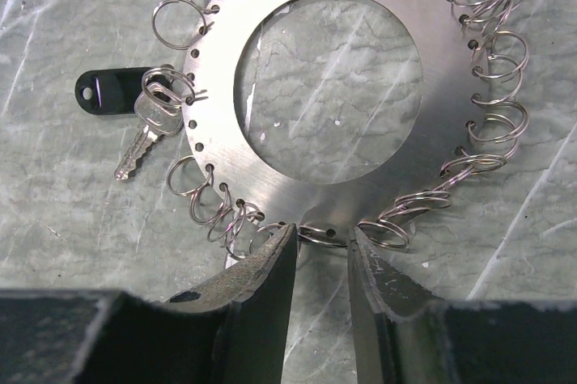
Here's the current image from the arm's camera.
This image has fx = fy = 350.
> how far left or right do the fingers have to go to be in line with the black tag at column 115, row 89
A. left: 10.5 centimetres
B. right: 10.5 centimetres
A.
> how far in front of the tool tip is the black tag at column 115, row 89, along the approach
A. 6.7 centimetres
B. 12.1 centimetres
A.
